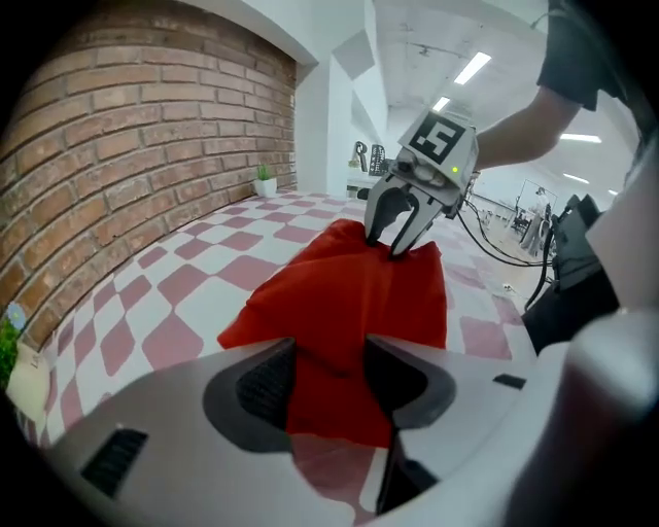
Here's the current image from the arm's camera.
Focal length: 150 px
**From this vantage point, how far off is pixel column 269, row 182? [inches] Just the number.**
21.3

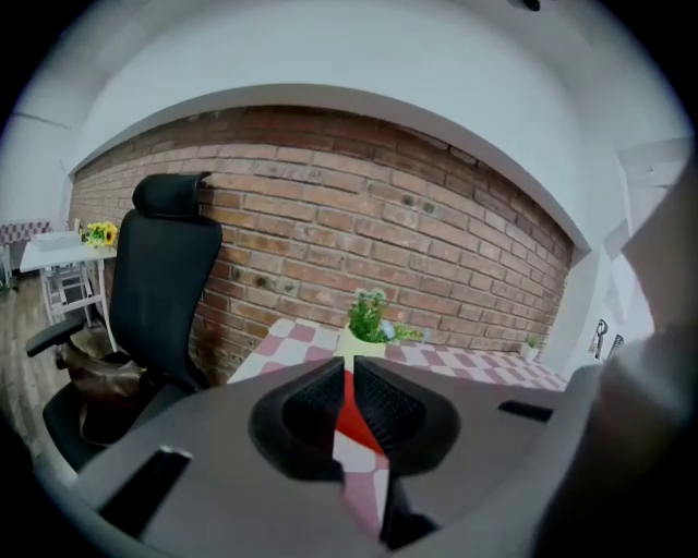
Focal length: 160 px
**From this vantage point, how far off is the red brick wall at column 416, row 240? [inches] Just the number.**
18.8

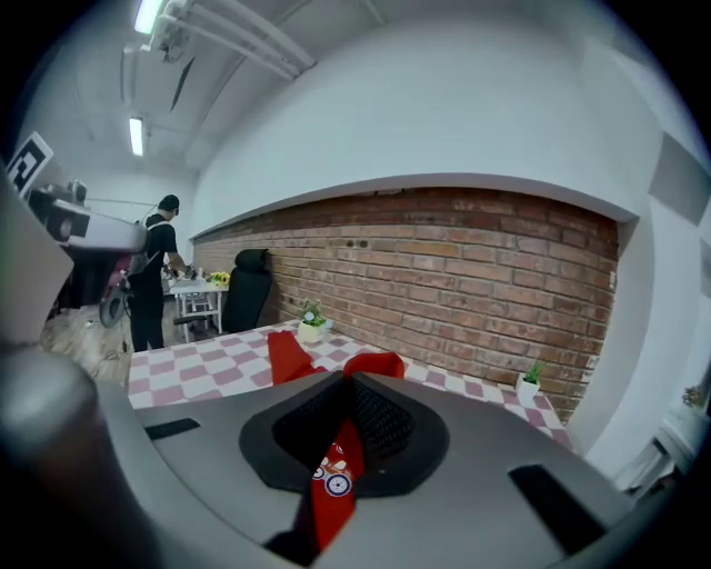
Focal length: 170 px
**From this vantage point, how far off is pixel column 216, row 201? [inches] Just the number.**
61.5

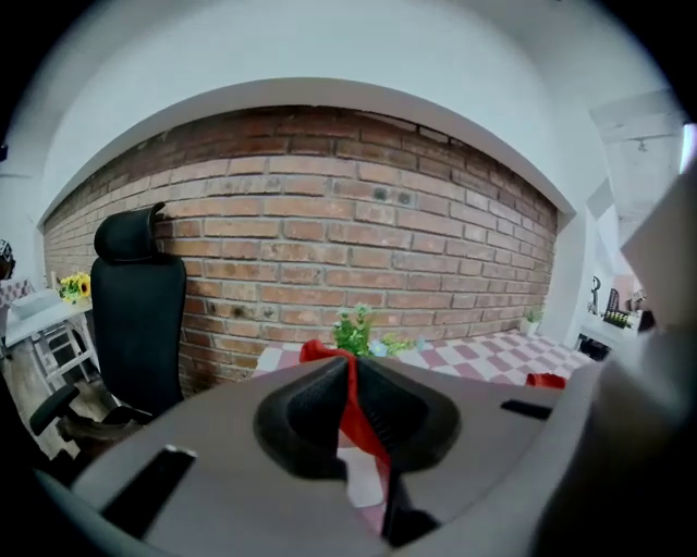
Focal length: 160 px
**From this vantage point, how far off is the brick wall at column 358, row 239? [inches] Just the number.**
17.0

